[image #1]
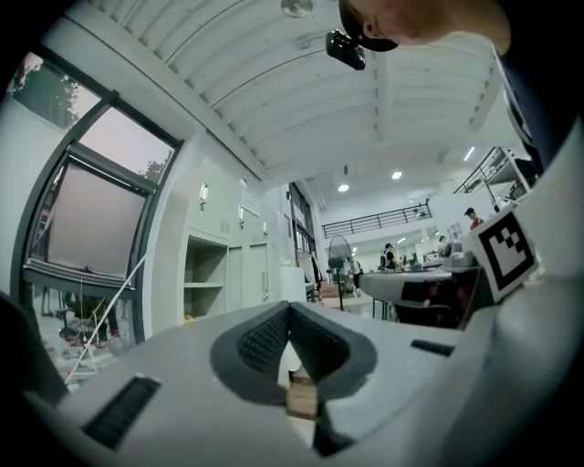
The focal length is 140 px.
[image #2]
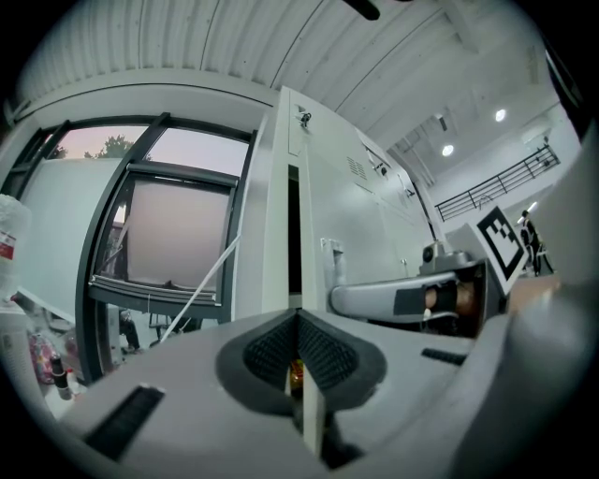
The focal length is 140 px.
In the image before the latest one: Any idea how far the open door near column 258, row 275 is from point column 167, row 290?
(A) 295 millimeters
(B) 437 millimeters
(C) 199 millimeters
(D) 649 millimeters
B
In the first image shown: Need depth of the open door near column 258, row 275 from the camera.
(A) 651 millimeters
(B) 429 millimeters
A
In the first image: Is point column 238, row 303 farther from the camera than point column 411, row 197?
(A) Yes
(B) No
B
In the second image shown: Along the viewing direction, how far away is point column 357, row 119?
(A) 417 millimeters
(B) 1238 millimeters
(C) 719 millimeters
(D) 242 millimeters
B
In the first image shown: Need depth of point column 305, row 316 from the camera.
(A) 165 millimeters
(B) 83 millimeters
B
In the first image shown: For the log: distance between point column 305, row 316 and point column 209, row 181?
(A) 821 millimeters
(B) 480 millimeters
A
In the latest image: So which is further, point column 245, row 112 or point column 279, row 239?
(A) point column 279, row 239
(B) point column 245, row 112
B
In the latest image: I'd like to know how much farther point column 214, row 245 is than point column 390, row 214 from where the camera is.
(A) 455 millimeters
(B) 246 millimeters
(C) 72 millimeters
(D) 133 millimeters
A
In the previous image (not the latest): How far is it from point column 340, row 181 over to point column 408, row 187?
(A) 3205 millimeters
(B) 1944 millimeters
A
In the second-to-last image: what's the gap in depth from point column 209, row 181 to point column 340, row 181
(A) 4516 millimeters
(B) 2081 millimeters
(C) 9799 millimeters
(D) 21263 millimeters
A
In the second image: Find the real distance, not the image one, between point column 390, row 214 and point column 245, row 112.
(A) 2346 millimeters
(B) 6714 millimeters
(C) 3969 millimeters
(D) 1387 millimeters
D
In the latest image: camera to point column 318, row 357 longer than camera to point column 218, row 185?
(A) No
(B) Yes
A
